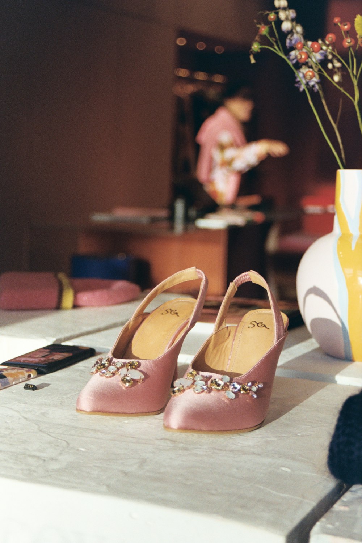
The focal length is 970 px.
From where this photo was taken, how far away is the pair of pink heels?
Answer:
94 centimetres
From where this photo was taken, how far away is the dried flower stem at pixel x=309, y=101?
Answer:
105 centimetres
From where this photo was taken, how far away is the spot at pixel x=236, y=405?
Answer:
86 centimetres
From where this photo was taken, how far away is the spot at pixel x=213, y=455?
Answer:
82 centimetres
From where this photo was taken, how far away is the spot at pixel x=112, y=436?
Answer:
86 centimetres
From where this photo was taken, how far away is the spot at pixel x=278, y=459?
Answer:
82 centimetres
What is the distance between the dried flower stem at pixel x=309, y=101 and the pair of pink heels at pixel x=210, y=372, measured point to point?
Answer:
32 centimetres
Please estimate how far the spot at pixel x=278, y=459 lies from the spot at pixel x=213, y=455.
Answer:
6 centimetres
